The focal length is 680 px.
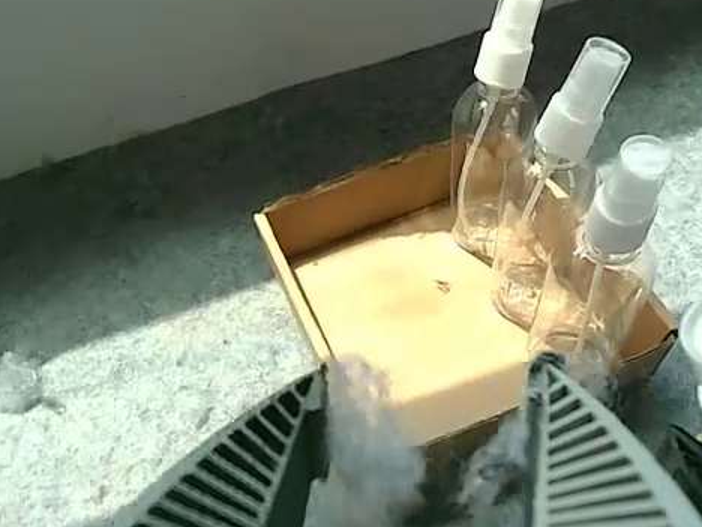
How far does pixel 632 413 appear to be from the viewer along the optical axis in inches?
12.48

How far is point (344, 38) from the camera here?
1.538ft

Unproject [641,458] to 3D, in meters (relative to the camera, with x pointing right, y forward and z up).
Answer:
(0.043, 0.099, -0.029)

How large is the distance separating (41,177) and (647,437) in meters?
0.390

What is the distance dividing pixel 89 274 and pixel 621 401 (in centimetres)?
29.7

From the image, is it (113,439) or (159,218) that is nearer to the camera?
(113,439)

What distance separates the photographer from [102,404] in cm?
34.3

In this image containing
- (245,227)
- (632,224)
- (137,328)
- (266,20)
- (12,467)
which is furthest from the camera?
(266,20)

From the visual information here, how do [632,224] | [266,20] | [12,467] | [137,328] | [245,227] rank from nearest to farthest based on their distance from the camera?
[632,224] < [12,467] < [137,328] < [245,227] < [266,20]

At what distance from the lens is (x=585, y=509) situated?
0.090 meters

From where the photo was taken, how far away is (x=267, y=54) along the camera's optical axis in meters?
0.456

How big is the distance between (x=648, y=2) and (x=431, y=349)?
1.117 feet

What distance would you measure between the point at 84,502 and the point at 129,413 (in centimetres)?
4.6

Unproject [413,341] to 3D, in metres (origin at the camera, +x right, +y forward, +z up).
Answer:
(0.032, 0.349, -0.041)

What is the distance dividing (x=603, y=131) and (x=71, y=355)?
1.131ft

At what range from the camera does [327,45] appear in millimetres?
468

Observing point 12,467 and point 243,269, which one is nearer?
point 12,467

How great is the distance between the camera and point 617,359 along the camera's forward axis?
297mm

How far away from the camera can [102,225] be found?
1.370ft

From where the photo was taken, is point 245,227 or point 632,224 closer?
point 632,224

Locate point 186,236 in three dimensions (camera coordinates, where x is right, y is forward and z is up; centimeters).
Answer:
(-9.9, 40.7, 1.6)

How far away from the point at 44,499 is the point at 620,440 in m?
0.293

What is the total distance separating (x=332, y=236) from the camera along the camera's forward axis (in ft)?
1.284
